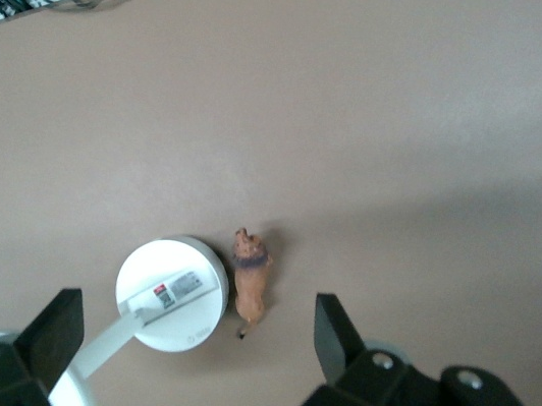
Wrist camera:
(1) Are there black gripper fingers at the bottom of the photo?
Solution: Yes, there are.
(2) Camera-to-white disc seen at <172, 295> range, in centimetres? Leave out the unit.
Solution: 42.4
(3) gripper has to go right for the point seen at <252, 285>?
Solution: Yes.
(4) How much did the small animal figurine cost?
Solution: Can't tell from the photo.
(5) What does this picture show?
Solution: A small brown animal figurine lies beside a round white object with a label on a plain beige surface, with black gripper parts at the bottom edge.
